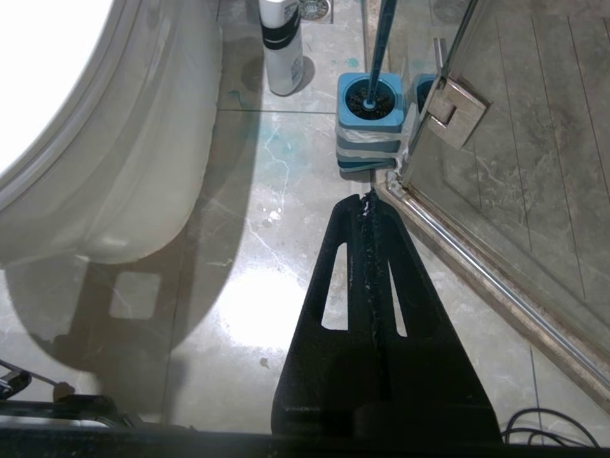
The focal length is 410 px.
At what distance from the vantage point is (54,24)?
0.851 feet

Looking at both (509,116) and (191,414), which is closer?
(509,116)

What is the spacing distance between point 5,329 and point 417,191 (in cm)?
71.4

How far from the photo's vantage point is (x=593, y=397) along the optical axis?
0.597 meters

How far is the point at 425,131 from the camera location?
56.7 cm

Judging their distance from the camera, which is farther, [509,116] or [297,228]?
[297,228]

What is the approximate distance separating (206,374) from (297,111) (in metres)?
0.519

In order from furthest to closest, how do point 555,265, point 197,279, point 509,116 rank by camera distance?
1. point 197,279
2. point 555,265
3. point 509,116

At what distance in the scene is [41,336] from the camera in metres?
0.684

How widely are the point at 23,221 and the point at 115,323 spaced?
0.445 metres

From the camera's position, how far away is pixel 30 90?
0.834 feet

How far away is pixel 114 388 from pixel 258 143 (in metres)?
0.489

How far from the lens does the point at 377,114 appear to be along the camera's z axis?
24.25 inches

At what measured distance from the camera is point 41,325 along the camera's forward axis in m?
0.691

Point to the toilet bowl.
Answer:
(125,179)

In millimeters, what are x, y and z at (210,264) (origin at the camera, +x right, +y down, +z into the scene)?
(-164, 61, 715)

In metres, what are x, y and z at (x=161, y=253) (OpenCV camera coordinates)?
(-0.251, 0.043, 0.726)

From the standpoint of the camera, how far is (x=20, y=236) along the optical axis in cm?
30.1
